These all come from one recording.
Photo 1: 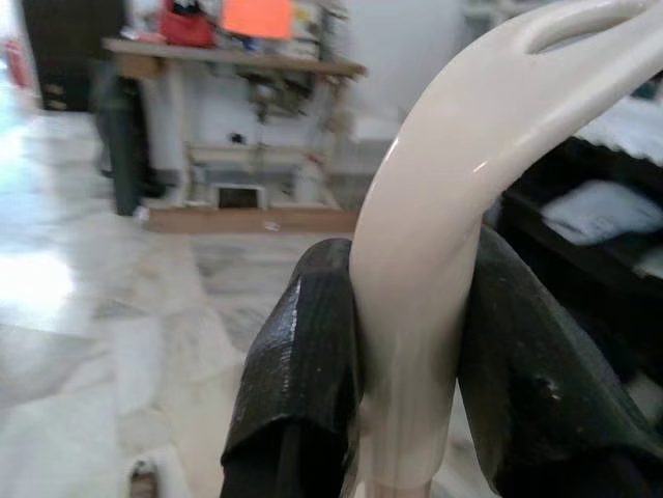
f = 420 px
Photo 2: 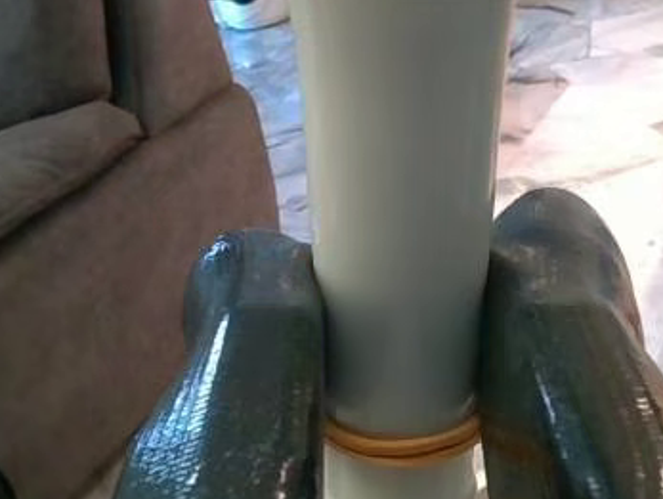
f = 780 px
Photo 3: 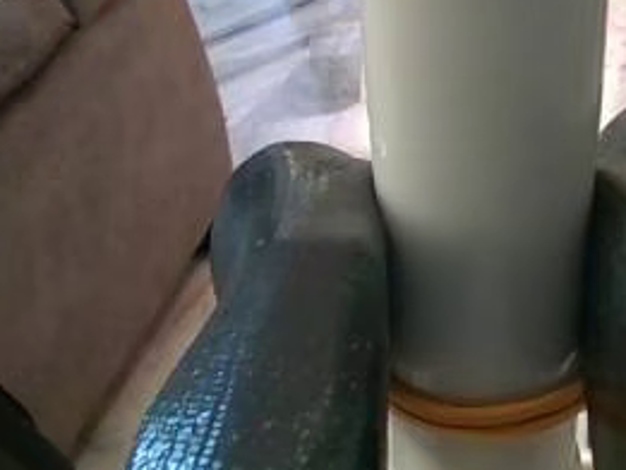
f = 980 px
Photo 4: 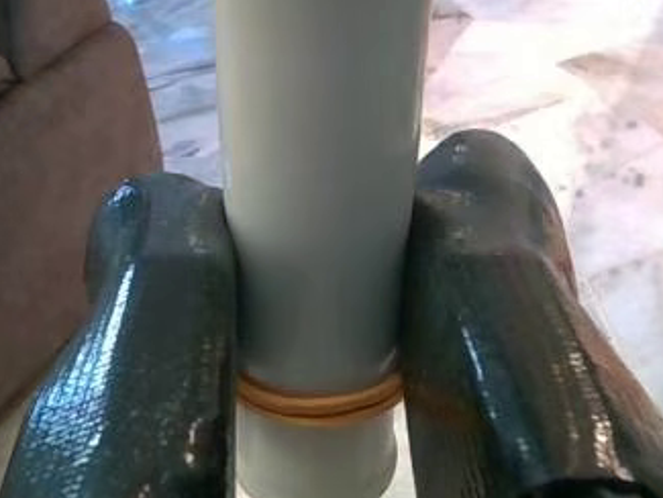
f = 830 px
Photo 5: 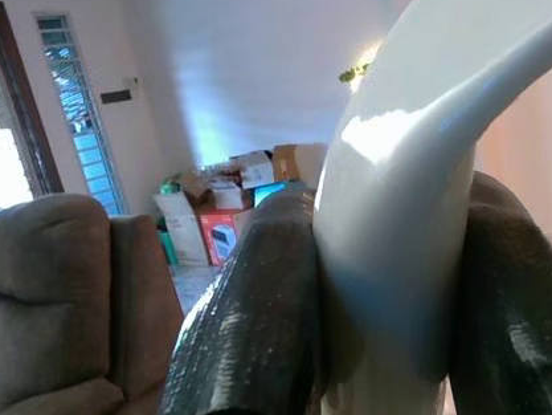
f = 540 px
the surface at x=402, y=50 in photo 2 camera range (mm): 68
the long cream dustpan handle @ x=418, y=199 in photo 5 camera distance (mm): 59
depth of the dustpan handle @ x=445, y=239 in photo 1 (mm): 61
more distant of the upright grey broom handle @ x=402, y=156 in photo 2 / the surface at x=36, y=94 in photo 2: surface at x=36, y=94 in photo 2
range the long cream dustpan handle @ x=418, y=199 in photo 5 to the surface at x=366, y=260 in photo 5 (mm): 11
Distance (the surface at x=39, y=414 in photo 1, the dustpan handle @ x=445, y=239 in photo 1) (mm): 1154
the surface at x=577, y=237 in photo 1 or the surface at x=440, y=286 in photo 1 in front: surface at x=440, y=286 in photo 1
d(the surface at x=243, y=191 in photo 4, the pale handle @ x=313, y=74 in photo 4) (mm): 16
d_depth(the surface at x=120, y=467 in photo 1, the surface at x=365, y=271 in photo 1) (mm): 788
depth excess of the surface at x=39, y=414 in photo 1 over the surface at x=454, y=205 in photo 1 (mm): 870
